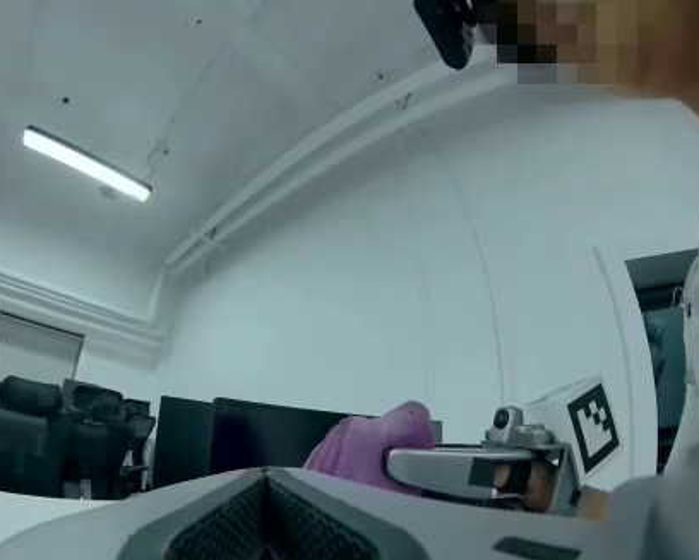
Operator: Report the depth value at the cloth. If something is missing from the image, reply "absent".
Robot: 0.2 meters
